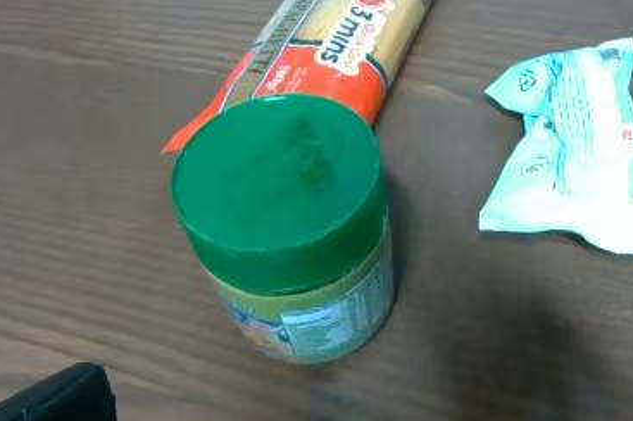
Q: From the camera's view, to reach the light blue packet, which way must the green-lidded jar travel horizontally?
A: Right
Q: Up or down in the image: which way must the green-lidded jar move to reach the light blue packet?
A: Up
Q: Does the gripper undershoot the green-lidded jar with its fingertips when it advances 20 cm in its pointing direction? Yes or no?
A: No
